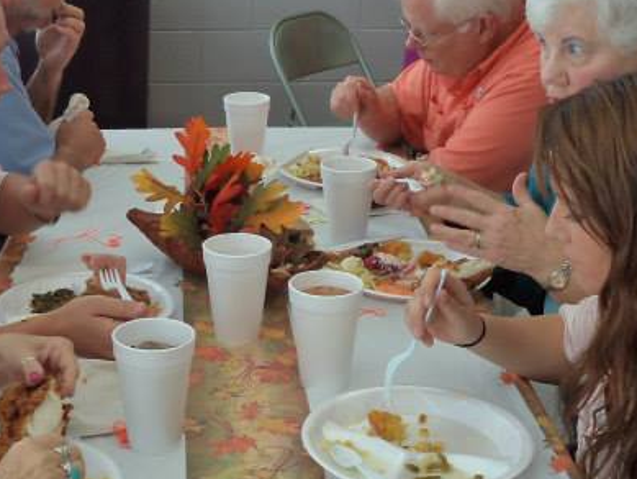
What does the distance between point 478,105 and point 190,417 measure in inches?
52.6

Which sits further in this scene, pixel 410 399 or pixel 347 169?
pixel 347 169

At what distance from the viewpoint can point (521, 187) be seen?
2524mm

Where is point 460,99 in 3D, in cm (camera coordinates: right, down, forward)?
(33, -33, 290)

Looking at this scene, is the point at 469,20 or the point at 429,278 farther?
the point at 469,20

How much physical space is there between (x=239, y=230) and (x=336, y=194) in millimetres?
271

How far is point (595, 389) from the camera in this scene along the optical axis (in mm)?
1546

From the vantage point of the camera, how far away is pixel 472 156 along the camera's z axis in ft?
8.66

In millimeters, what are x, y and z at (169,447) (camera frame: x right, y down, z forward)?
(-179, 247, 1480)

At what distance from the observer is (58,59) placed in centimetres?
311

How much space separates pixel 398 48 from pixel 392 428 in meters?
3.85

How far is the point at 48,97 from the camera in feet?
10.5

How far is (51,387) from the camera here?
4.99 feet

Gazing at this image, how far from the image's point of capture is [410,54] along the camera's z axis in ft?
13.8

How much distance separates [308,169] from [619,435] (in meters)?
1.35

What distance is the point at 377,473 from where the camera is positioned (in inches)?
56.5

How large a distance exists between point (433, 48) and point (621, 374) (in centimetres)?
152

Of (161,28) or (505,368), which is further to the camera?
(161,28)

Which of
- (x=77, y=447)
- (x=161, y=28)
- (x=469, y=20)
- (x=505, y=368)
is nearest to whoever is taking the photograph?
(x=77, y=447)

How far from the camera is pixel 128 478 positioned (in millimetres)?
1426

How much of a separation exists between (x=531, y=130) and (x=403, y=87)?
1.82 feet

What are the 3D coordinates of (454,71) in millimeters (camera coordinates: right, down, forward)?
(311, -388, 2857)

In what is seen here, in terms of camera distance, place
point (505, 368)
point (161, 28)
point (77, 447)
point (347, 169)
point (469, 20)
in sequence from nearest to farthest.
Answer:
point (77, 447)
point (505, 368)
point (347, 169)
point (469, 20)
point (161, 28)
